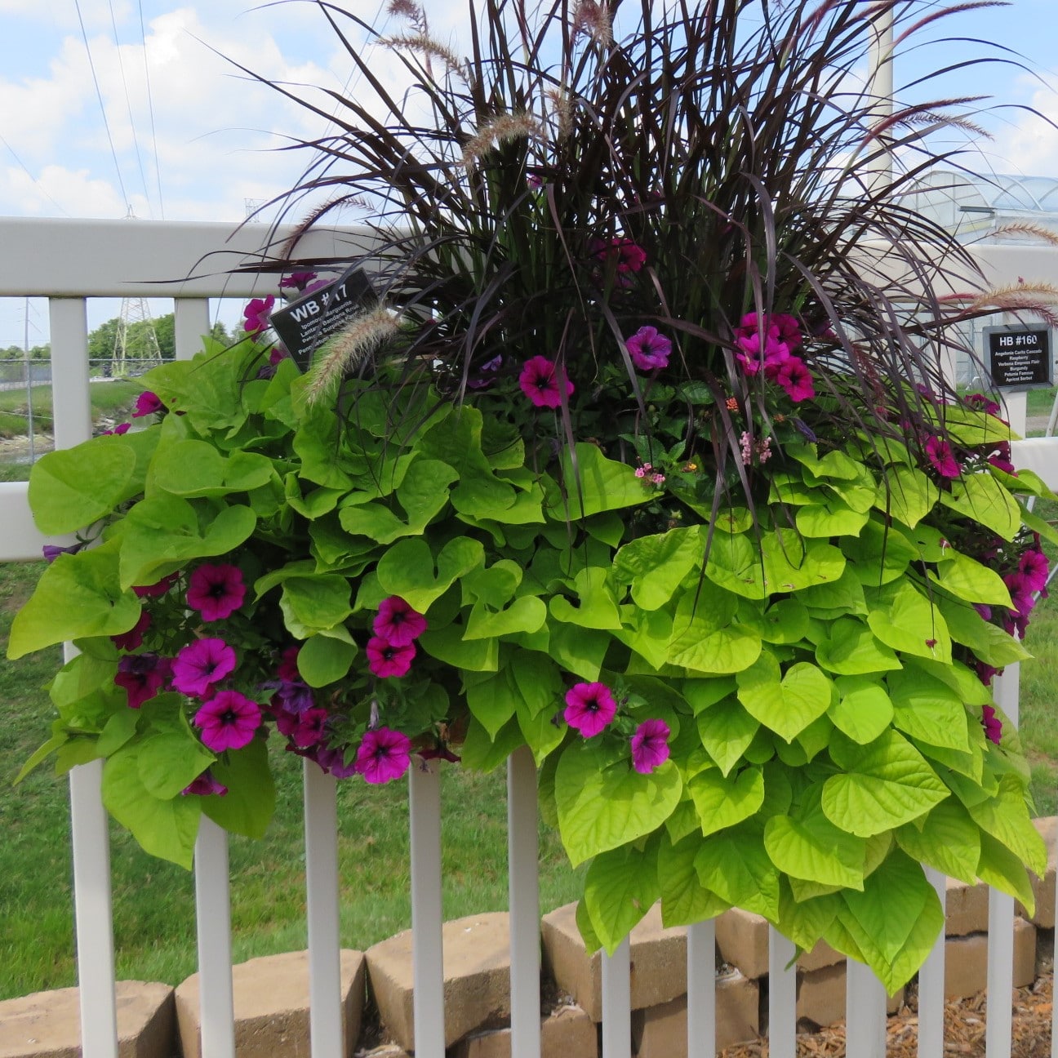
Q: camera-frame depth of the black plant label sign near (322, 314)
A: The depth is 1.531 meters.
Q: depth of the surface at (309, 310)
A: The depth is 1.533 meters.
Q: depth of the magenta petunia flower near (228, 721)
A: The depth is 1.443 meters.
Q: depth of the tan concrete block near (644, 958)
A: The depth is 2.371 meters.
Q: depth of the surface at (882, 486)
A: The depth is 1.570 meters.
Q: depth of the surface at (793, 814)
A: The depth is 1.527 meters.
